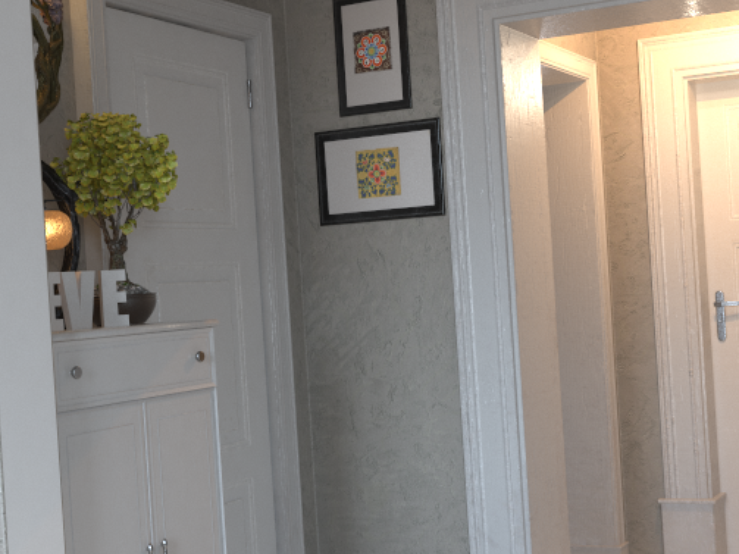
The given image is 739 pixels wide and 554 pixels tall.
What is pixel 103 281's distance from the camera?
3214mm

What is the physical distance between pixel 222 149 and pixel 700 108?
263 centimetres

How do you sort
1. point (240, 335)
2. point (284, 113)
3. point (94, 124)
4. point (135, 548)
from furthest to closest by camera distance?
point (284, 113), point (240, 335), point (94, 124), point (135, 548)

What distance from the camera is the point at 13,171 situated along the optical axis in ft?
9.15

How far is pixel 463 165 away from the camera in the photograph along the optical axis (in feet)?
14.2

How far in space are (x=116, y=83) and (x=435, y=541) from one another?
1856mm

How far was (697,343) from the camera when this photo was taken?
579 cm

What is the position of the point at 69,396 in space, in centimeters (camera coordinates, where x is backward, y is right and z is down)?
(-295, -67, 27)

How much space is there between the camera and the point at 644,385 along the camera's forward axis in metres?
5.91

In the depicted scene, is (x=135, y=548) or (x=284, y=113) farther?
(x=284, y=113)

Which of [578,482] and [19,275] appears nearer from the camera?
[19,275]

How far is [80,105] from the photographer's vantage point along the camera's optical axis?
3.66 metres

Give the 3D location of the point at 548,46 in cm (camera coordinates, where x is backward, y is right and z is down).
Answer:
(-530, 73, -94)

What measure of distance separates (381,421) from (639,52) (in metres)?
2.36

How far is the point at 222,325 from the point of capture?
419 centimetres

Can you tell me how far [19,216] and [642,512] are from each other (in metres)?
3.90

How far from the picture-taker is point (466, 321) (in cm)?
433

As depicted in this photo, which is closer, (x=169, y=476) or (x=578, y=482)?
(x=169, y=476)

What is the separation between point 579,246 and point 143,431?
304 cm

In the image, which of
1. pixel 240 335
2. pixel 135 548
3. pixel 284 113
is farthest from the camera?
pixel 284 113

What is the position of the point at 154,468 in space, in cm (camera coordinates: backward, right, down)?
(-321, -53, 47)

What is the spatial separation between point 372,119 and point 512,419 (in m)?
1.14

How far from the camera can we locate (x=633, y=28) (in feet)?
19.3
